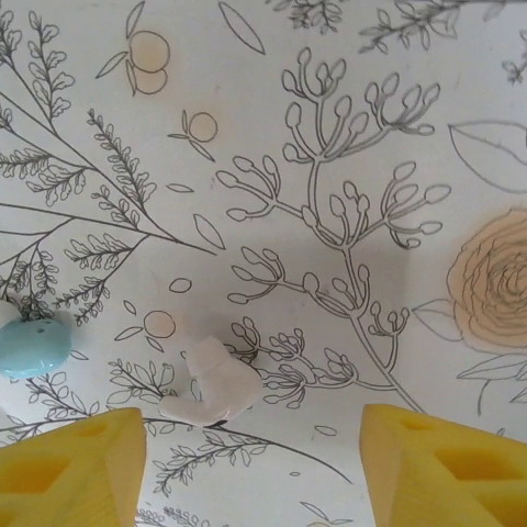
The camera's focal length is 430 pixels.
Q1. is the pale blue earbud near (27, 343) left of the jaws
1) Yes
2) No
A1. 1)

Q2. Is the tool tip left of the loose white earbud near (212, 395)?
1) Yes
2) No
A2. 2)

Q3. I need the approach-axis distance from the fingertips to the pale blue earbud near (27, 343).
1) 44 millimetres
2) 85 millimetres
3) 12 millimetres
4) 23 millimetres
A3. 4)

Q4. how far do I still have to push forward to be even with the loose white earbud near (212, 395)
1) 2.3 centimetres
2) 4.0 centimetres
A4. 1)

